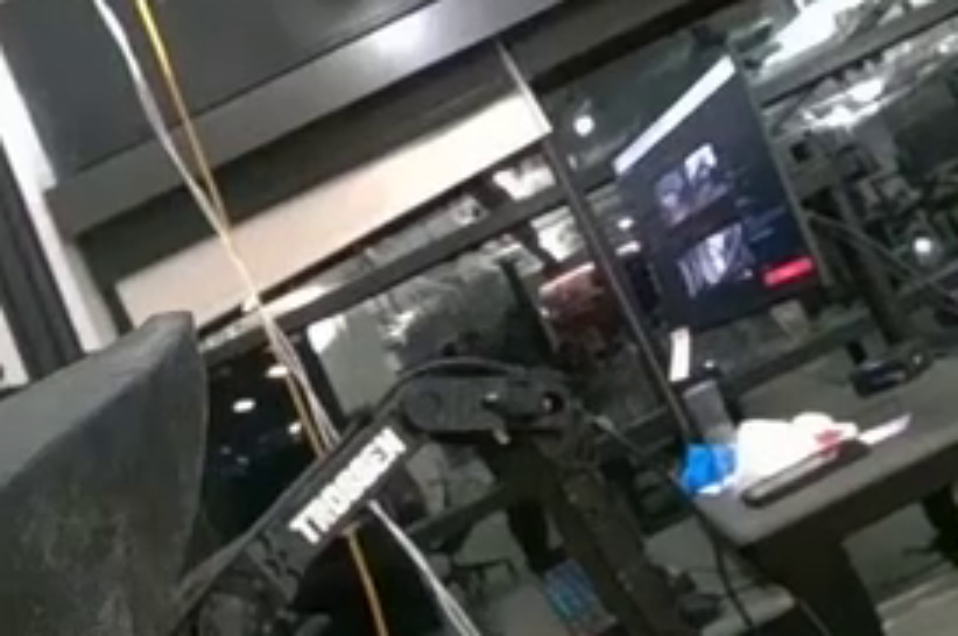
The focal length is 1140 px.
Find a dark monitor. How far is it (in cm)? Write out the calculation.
Location: (704, 193)
Opposite edges: (673, 104), (748, 311)
Size in pixels = √((748 - 673)² + (311 - 104)²) = 220 px
Physical size ≈ 30.9 cm
Depth = focal length · physical size / size in pixels = 1140 · 30.9 / 220 = 160.1 cm
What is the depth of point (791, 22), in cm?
365.0
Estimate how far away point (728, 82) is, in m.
1.415
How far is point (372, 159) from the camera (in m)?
3.624
